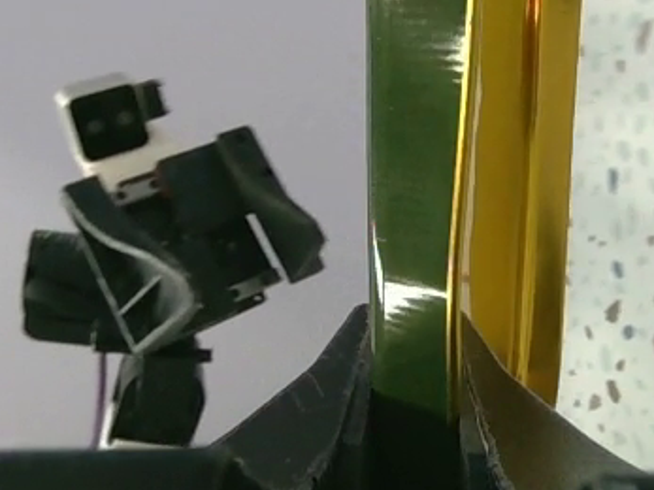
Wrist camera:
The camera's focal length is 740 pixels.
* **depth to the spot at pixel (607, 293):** 597 mm
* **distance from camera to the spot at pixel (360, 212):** 878 mm
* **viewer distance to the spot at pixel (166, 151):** 464 mm
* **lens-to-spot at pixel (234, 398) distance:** 917 mm
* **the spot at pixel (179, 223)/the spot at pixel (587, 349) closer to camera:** The spot at pixel (179, 223)
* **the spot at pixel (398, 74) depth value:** 98 mm
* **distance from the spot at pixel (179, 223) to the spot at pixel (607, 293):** 358 mm
